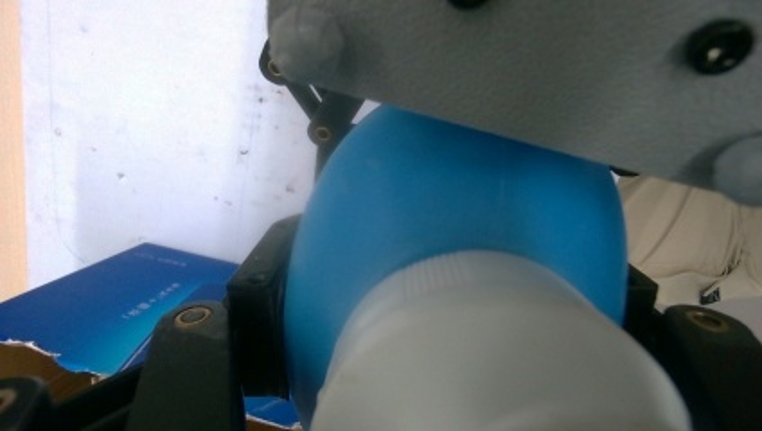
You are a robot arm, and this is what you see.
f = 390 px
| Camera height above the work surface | 12.7 inches. |
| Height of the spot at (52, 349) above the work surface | 6.1 inches. |
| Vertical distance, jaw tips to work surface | 8.4 inches. |
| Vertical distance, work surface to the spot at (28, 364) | 4.1 inches. |
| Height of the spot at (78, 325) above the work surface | 5.2 inches. |
